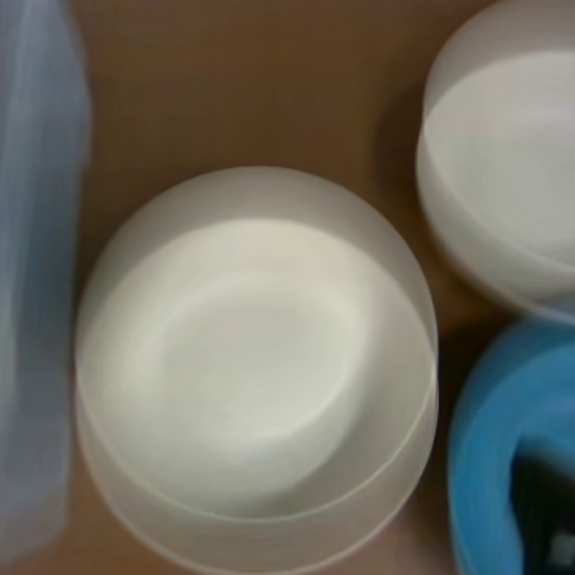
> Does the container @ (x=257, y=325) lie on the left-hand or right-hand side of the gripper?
right
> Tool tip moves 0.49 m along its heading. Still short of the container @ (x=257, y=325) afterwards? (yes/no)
No.
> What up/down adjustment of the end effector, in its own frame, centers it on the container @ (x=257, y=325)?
Down 0.096 m.
